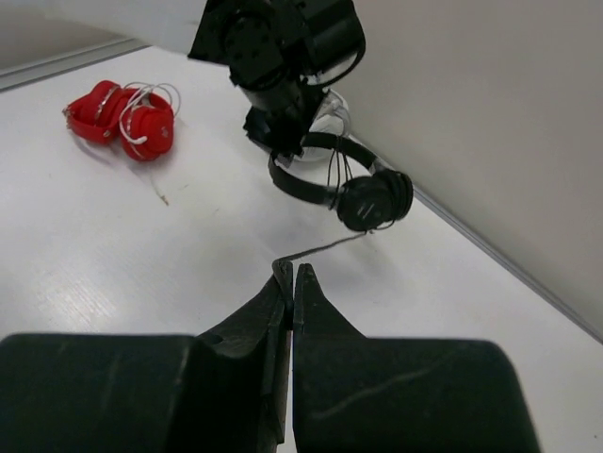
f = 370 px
Operator: Do you think the surface at (x=268, y=113) or the surface at (x=10, y=148) is closer to the camera? Answer in a sentence.
Robot: Checking the surface at (x=268, y=113) against the surface at (x=10, y=148), the one with less depth is the surface at (x=268, y=113).
Operator: Tell me whether the surface at (x=131, y=325) is closer to the camera than the surface at (x=172, y=24).
Robot: no
Operator: Between the surface at (x=309, y=234) and the surface at (x=10, y=254), which is further from where the shot was taken? Answer in a sentence.
Robot: Out of the surface at (x=10, y=254) and the surface at (x=309, y=234), the one further from the camera is the surface at (x=309, y=234).
Operator: What's the distance from my viewpoint to the surface at (x=420, y=192)? Answer in cm. Answer in a sentence.
Robot: Relative to the camera, the surface at (x=420, y=192) sits at a depth of 74.6 cm.
Operator: How far is it from the surface at (x=268, y=113) over to the surface at (x=10, y=254)? Answer in cm. Answer in a sentence.
Robot: The vector from the surface at (x=268, y=113) to the surface at (x=10, y=254) has a length of 36.1 cm.
